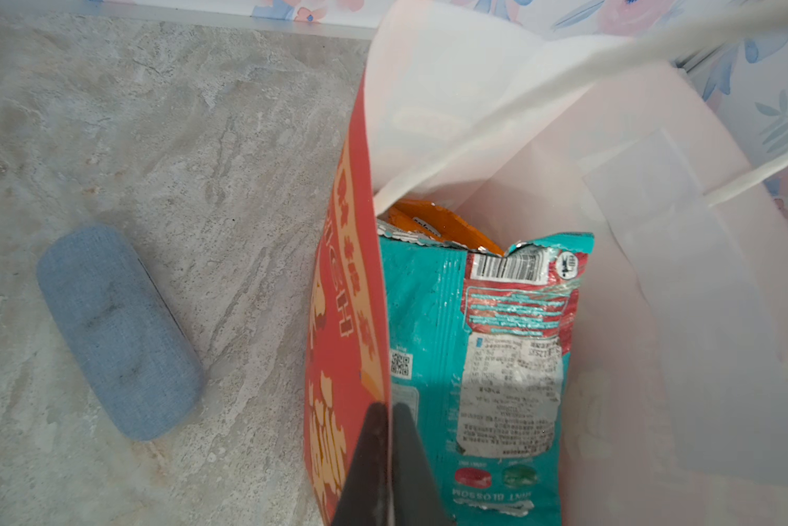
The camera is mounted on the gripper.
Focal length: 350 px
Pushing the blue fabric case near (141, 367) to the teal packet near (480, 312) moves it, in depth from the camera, closer
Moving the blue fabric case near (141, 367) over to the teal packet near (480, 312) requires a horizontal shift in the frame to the right.
